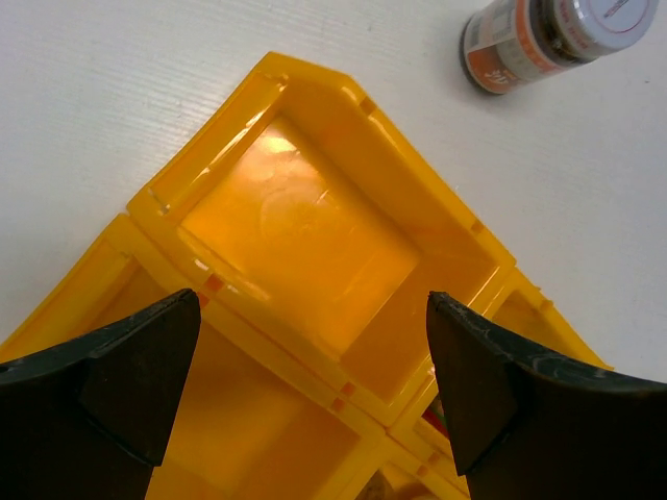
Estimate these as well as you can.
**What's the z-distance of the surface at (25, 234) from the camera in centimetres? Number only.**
22.8

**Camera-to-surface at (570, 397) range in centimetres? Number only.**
6.1

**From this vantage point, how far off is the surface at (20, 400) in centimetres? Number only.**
6.3

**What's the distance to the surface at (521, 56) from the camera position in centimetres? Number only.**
25.1

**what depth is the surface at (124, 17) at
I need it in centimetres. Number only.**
23.1

